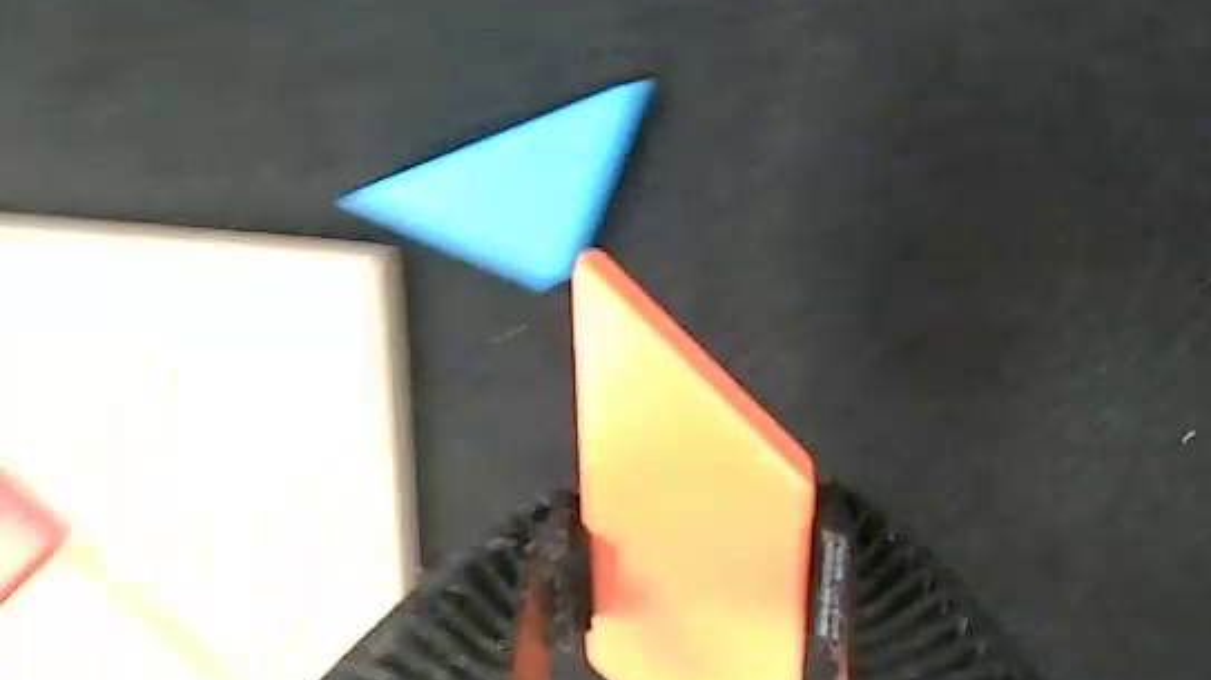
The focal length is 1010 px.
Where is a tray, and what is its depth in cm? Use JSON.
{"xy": [393, 406], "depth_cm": 17.4}
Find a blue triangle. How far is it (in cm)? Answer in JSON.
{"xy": [509, 188], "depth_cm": 15.4}
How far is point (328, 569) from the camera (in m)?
0.188
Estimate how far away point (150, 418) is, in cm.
18.0
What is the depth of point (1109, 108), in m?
0.153
